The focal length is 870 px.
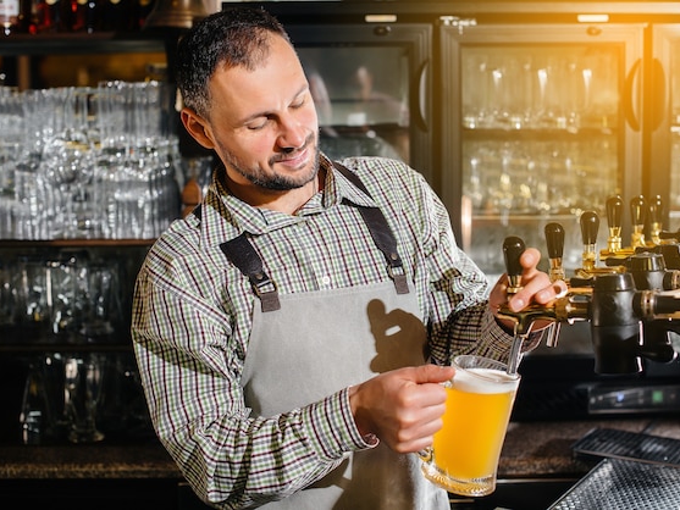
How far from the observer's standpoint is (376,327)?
170 centimetres

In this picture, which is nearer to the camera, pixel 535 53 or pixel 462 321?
pixel 462 321

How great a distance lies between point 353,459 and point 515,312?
0.60m

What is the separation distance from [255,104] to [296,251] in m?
0.30

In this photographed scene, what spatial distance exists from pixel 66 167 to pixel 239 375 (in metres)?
1.47

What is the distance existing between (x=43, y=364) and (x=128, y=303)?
0.35 metres

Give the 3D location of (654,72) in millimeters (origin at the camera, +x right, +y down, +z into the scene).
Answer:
(972, -563, 2681)

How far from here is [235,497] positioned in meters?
1.50

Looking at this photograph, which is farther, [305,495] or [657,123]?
[657,123]

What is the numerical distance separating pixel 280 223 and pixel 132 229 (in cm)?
130

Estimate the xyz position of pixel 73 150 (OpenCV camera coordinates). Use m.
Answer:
(-0.86, -0.34, 2.85)

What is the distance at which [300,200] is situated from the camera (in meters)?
1.76

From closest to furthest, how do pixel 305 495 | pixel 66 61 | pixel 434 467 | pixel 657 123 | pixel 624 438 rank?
pixel 434 467 → pixel 305 495 → pixel 624 438 → pixel 657 123 → pixel 66 61

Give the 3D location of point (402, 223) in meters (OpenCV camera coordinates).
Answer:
(0.13, -0.06, 1.80)

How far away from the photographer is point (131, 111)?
2.83 meters

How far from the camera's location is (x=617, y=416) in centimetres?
276

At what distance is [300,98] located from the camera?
1.62 metres

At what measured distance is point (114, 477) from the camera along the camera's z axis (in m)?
2.60

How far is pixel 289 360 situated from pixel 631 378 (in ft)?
4.89

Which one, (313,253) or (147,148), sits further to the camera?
(147,148)

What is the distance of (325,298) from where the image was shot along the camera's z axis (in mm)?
1671

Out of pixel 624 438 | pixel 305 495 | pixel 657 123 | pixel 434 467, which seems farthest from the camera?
pixel 657 123

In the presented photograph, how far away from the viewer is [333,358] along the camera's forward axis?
5.45 ft
